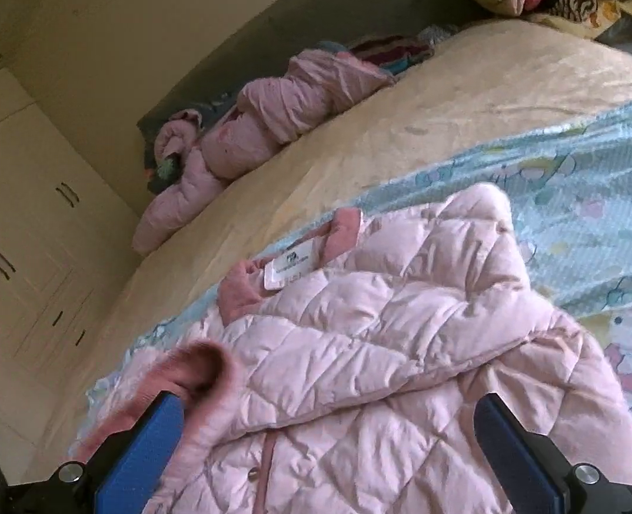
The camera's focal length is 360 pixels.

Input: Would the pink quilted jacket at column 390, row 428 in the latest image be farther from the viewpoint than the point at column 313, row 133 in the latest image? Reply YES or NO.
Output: NO.
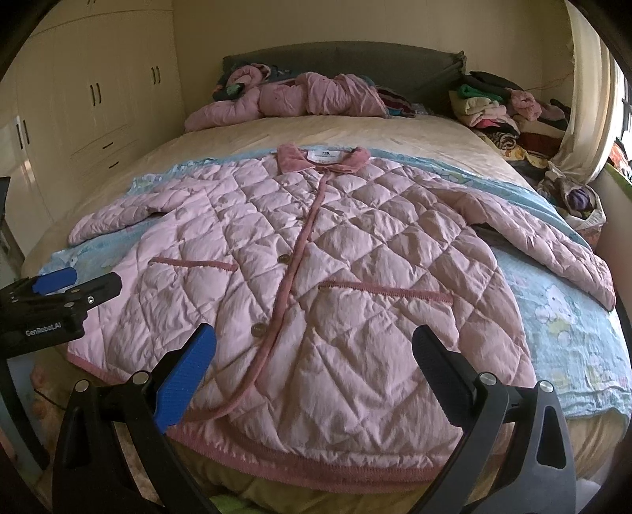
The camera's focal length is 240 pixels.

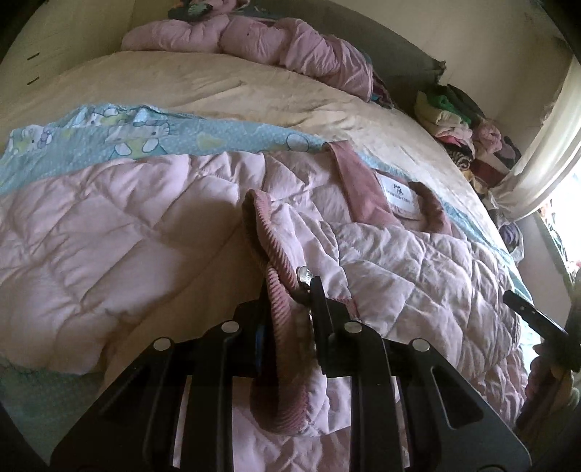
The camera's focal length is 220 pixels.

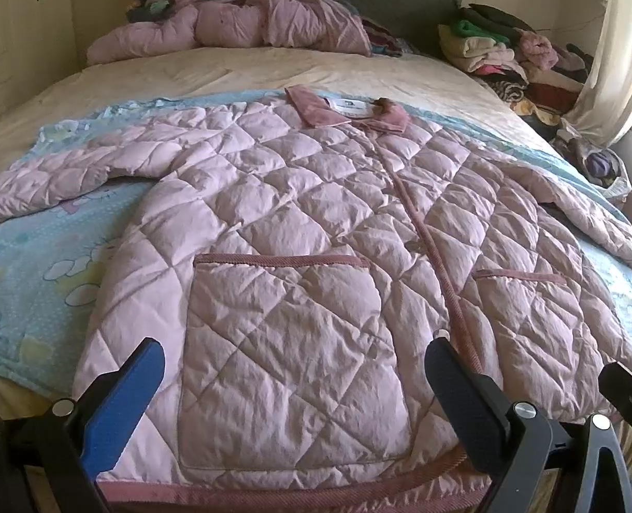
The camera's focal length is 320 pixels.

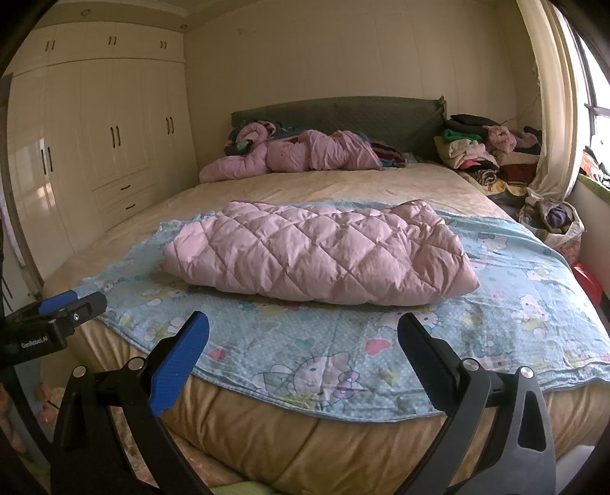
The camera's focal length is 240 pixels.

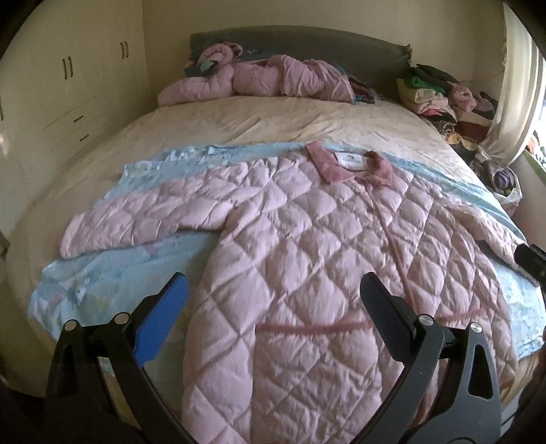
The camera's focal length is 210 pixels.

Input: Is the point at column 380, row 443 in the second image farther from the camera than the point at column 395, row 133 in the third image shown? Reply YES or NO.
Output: NO.
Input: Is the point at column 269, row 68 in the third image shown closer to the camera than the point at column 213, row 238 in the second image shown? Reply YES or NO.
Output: NO.
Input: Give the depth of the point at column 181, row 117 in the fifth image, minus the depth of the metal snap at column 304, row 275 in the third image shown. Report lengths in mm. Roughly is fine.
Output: 2233 mm.
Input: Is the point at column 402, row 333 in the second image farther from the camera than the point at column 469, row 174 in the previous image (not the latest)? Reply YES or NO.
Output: NO.
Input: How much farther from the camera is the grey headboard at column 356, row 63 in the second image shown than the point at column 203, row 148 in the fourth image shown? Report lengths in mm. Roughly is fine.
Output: 1105 mm.
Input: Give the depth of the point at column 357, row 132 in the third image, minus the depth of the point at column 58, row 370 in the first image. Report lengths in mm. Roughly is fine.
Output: -1273 mm.
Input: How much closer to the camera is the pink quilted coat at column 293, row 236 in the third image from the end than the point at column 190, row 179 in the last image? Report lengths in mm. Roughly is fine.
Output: 159 mm.
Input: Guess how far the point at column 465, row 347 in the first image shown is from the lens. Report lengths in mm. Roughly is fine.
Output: About 220 mm.
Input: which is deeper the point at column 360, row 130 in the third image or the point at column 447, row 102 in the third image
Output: The point at column 447, row 102 in the third image.
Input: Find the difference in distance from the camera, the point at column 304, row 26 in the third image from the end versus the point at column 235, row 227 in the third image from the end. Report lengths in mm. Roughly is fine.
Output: About 849 mm.
